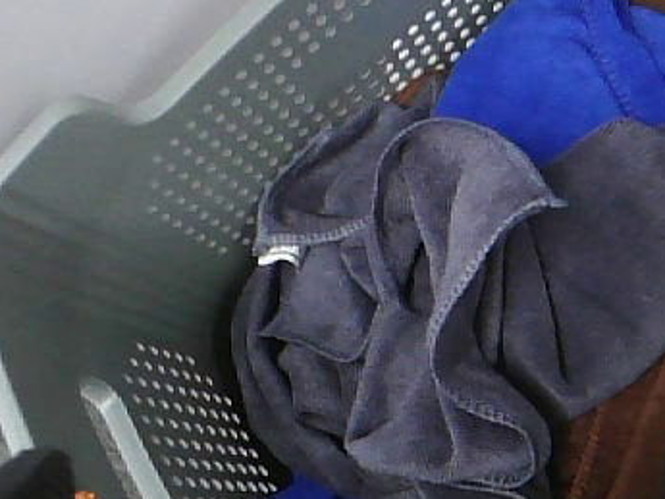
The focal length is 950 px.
The 3D distance between the surface at x=523, y=139 and the surface at x=600, y=183 comes to 7 cm.
As the crow flies, the surface at x=180, y=174 to the surface at x=386, y=291 is 11 cm.
In camera coordinates, the surface at x=386, y=291 has a depth of 40 cm.
The distance from the camera to the surface at x=523, y=139 comes out to 43 cm.
The scene depth at the surface at x=411, y=145 is 38 cm.
The surface at x=180, y=174 is at a depth of 43 cm.
